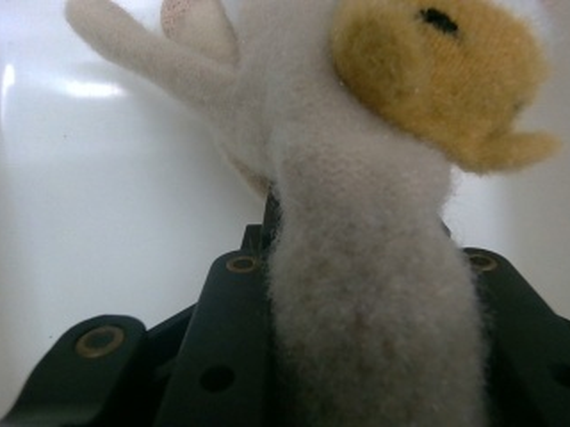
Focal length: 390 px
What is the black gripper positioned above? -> A smooth white surface
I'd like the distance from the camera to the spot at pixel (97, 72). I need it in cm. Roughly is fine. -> 14 cm
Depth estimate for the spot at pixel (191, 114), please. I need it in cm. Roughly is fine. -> 15 cm
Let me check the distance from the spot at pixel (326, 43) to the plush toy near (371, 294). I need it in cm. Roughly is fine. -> 5 cm
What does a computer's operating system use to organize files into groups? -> Folders, also called directories
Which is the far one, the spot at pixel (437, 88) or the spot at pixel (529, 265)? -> the spot at pixel (529, 265)
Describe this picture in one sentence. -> A fuzzy off-white stuffed toy with a yellowish-tan head is held at a black gripper, above a smooth white surface.
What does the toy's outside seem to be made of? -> It seems to be made of a soft, fuzzy knitted or felted fabric.
